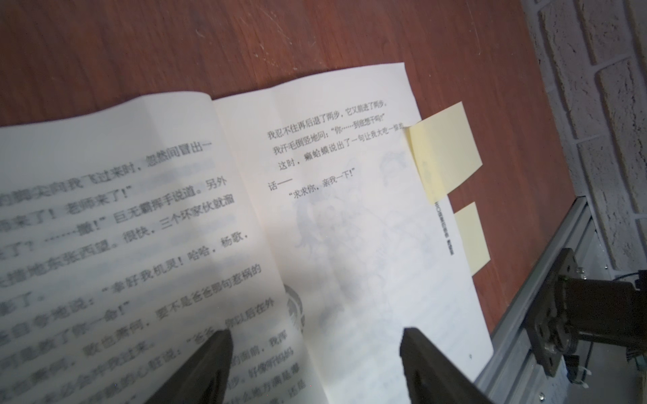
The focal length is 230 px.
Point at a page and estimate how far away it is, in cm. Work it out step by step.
Position in the image: (367, 247)
Endpoints: (306, 77), (398, 352)
Size in the image = sqrt((398 - 306)**2 + (352 - 77)**2) = 290 px
Physical size ~ 18.3 cm
Distance = focal length * physical size / size in the image = 230 * 18.3 / 290 = 14.5 cm
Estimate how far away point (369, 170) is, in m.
0.16
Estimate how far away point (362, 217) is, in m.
0.15
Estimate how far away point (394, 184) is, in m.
0.17
